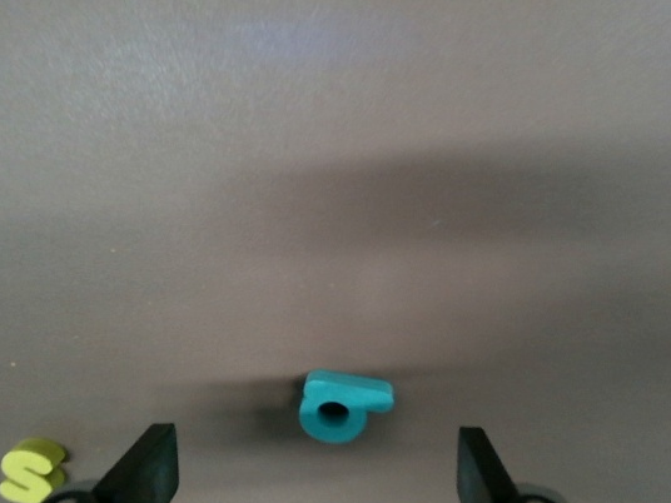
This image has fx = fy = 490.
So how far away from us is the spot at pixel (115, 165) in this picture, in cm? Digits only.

16.2

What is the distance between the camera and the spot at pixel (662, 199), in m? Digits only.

0.156

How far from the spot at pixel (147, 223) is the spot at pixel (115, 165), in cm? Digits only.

2.1

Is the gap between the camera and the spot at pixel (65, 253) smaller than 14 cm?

no

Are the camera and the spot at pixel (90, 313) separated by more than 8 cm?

yes

